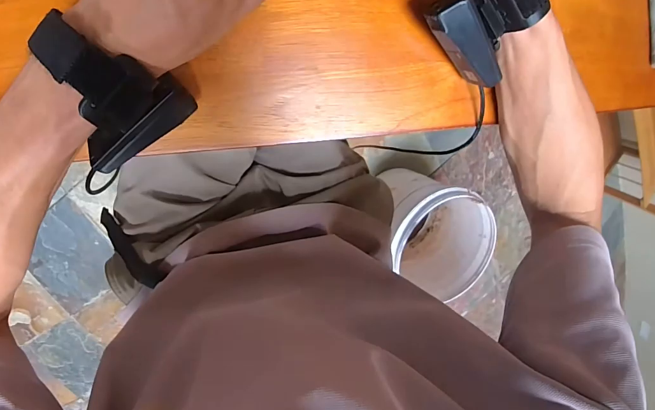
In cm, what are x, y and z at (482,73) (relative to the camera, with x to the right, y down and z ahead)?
(11.2, -8.5, 24.8)

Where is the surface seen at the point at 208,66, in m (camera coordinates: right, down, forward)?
(-0.073, -0.086, 0.226)

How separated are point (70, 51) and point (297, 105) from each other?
0.489 ft

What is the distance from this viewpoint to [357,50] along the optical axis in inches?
9.80

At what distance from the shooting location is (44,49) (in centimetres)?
12.8

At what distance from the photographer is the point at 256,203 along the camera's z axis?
440mm

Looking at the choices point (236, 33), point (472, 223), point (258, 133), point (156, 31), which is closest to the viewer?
point (156, 31)

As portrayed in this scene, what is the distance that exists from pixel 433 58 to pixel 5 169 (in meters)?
0.283

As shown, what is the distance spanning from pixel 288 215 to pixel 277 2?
22.9 centimetres

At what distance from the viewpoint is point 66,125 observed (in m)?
0.145

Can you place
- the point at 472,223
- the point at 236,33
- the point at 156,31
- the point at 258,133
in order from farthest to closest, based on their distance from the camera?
the point at 472,223
the point at 258,133
the point at 236,33
the point at 156,31

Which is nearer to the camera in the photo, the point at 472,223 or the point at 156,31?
the point at 156,31

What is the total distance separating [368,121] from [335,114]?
25 millimetres

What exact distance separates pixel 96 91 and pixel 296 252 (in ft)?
0.864

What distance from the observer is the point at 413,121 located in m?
0.277

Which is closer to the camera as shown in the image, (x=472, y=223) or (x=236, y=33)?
(x=236, y=33)

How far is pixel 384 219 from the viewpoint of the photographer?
1.538 feet

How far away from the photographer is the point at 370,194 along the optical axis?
18.58 inches

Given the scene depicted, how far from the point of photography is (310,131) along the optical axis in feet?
0.844

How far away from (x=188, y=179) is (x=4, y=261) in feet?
0.716

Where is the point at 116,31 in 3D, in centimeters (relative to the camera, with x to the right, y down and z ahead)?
(-8.7, -7.2, 13.5)

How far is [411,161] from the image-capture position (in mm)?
1150
